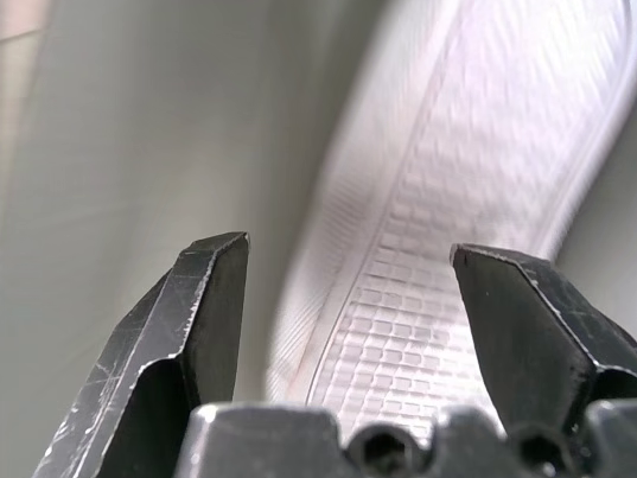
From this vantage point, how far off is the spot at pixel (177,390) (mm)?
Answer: ~64 millimetres.
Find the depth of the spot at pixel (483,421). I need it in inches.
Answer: ~2.2 inches.
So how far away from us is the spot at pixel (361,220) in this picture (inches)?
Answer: ~4.5 inches.
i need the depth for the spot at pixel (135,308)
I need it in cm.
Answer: ~6.9 centimetres.
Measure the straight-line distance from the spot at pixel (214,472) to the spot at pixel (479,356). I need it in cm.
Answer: ~6.3 centimetres.
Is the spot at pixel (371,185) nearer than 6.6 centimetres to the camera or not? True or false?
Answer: False.
